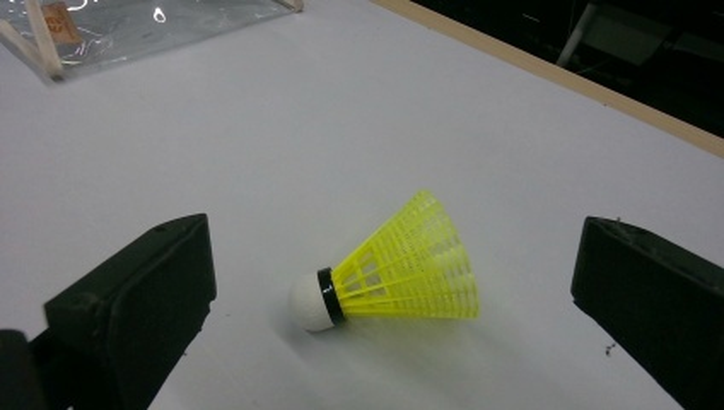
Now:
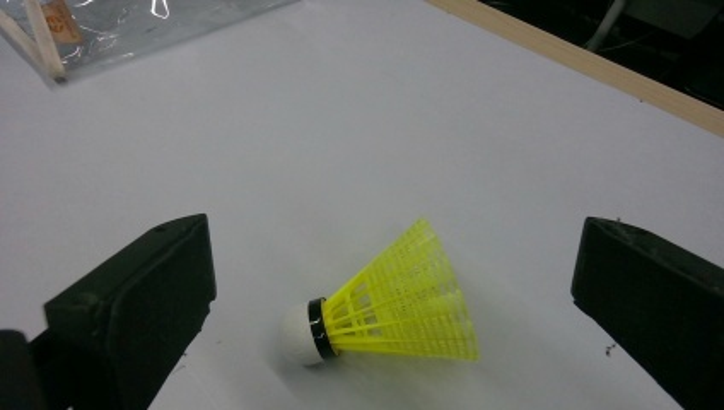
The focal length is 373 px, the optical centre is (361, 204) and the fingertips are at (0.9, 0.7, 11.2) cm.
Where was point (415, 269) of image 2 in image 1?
[419, 230]
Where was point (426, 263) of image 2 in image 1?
[430, 224]
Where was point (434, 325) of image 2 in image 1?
[439, 280]
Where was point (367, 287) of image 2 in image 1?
[375, 251]
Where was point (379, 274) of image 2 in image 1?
[386, 238]
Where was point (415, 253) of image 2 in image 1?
[419, 217]
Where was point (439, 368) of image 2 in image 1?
[440, 333]
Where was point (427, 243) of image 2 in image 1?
[429, 207]
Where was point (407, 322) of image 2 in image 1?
[413, 279]
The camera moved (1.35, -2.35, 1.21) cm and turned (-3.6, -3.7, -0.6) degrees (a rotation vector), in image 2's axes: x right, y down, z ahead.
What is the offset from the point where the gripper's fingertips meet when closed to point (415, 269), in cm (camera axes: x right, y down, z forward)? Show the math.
In image 1: (419, 230)
Lens distortion: small
With the camera's turn undone = (419, 230) rotated by (3.6, 3.7, 0.6) degrees = (444, 207)
Parallax in y = 207 - 269 = -62 px
Pixels from centre = 207 - 204 = 3 px
Depth = (focal length * move down - pixels from centre * move ahead) / parallax = (373 * (-2.35) - 3 * 1.21) / (-62) = (-876.55 - 3.63) / (-62) = -880.18 / (-62) = 14.2 cm
Right of the camera = (x - centre x) * depth / focal length = (415 - 361) * 14.2 / 373 = 2.1 cm
Down from the camera = (y - centre y) * depth / focal length = (269 - 204) * 14.2 / 373 = 2.5 cm
Offset = (right, down, depth) - fingertips = (2.1, 2.5, 14.2) - (0.9, 0.7, 11.2) = (1.2, 1.8, 3.0) cm
Would closing now pinch that exact spot? no
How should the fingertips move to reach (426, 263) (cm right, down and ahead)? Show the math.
In image 1: (430, 224)
Lens distortion: small
With the camera's turn undone = (430, 224) rotated by (3.6, 3.7, 0.6) degrees = (455, 202)
Parallax in y = 202 - 263 = -61 px
Pixels from centre = 202 - 204 = -2 px
Depth = (focal length * move down - pixels from centre * move ahead) / parallax = (373 * (-2.35) - (-2) * 1.21) / (-61) = (-876.55 - (-2.42)) / (-61) = -874.13 / (-61) = 14.3 cm
Right of the camera = (x - centre x) * depth / focal length = (426 - 361) * 14.3 / 373 = 2.5 cm
Down from the camera = (y - centre y) * depth / focal length = (263 - 204) * 14.3 / 373 = 2.3 cm
Offset = (right, down, depth) - fingertips = (2.5, 2.3, 14.3) - (0.9, 0.7, 11.2) = (1.6, 1.6, 3.1) cm
Would closing now pinch that exact spot? no
